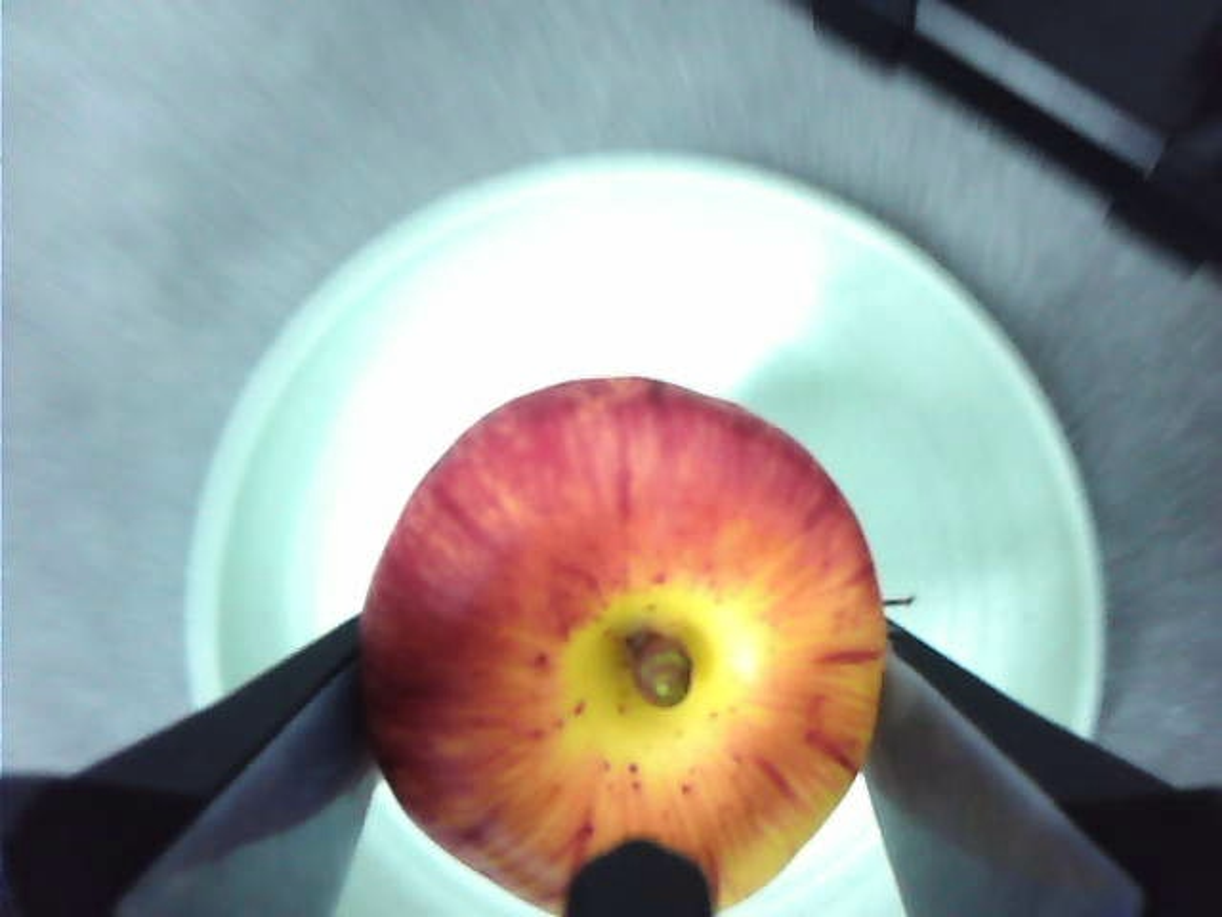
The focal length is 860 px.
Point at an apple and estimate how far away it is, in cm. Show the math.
Location: (625, 629)
Opposite edges: (361, 649), (884, 637)
Apparent span = sqrt((884 - 361)**2 + (649 - 637)**2) = 523 px
Real span ~ 6.6 cm
Distance from the camera = focal length * real span / apparent span = 860 * 6.6 / 523 = 10.9 cm
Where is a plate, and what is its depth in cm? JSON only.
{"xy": [718, 277], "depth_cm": 21.2}
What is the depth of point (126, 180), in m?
0.256
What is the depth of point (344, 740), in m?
0.106
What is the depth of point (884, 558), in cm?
20.2
